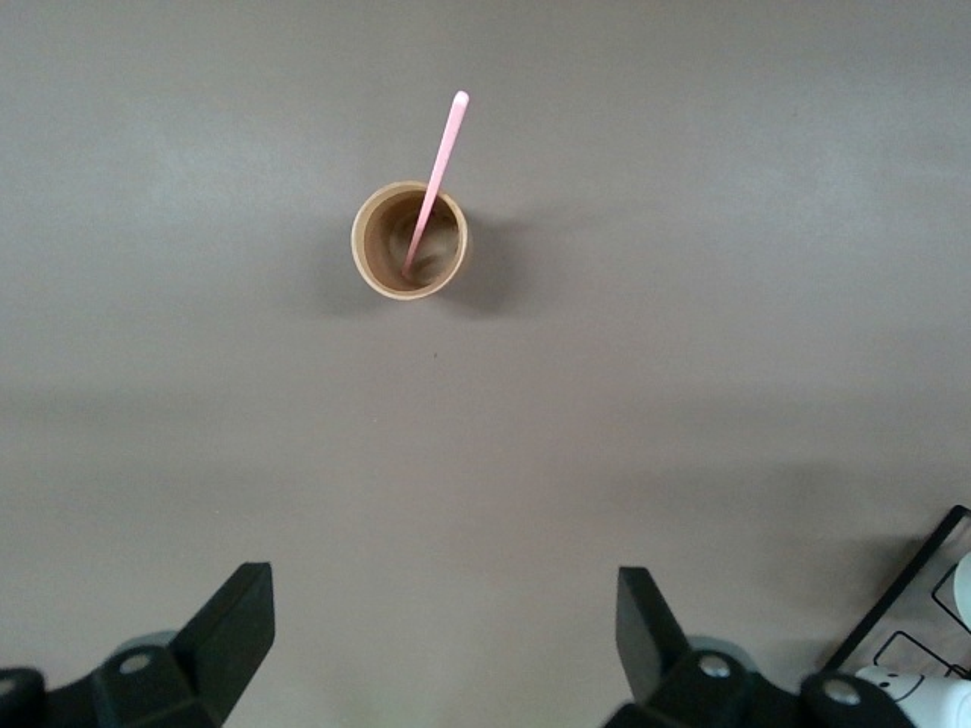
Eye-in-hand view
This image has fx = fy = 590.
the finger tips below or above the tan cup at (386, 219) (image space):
below
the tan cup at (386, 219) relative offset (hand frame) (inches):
2.6 left, 5.5 up and 12.3 forward
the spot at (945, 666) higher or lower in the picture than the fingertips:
lower
